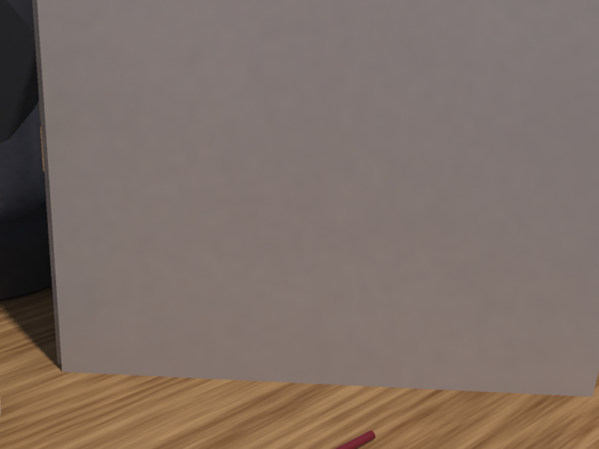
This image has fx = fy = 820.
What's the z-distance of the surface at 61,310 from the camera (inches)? ~13.9 in
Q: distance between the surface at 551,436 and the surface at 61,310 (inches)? ~8.4 in
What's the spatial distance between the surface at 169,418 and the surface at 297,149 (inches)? ~4.8 in
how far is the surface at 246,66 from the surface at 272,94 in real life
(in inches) ~0.6 in
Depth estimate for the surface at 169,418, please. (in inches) ~13.4 in
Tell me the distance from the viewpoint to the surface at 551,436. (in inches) ~13.5 in
